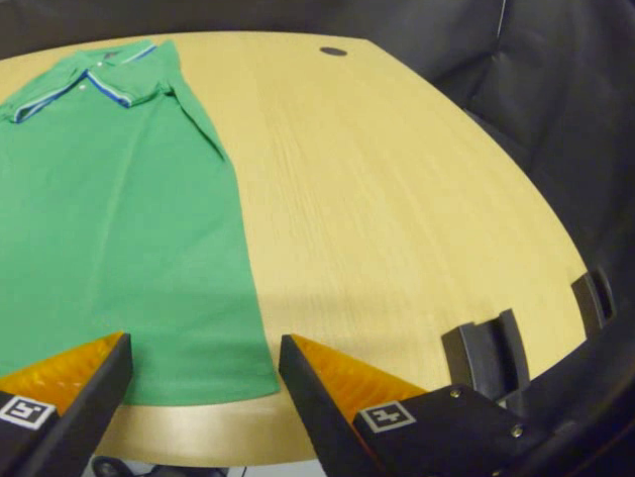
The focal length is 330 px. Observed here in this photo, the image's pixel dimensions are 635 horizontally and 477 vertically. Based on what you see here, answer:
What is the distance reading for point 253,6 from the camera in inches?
20.50

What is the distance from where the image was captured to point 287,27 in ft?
1.93

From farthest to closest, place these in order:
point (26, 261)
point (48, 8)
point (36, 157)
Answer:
point (48, 8) > point (36, 157) > point (26, 261)

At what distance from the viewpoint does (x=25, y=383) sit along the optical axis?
2.70 inches

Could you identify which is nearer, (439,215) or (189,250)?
(189,250)

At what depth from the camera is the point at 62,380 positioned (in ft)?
0.26

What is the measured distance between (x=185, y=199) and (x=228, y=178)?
45 millimetres

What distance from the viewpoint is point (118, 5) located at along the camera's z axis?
1.352ft

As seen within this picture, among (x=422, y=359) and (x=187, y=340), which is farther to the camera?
(x=422, y=359)

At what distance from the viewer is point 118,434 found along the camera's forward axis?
0.409 ft

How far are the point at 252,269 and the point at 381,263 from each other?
0.312ft

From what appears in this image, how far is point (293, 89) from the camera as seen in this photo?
0.39 m

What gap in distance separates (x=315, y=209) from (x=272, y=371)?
0.473 ft

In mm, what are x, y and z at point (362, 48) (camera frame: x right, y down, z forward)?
(134, -448, 591)

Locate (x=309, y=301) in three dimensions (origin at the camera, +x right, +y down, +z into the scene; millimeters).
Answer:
(-4, 46, 210)

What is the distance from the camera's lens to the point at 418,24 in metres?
0.62

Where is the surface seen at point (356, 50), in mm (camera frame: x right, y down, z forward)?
(114, -426, 570)

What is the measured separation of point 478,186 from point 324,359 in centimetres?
28.9

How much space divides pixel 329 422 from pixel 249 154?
10.31 inches

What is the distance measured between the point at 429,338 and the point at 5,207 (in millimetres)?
362

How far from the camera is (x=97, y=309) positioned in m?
0.17

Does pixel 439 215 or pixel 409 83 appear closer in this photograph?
pixel 439 215

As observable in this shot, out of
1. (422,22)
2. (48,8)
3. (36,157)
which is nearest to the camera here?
(36,157)
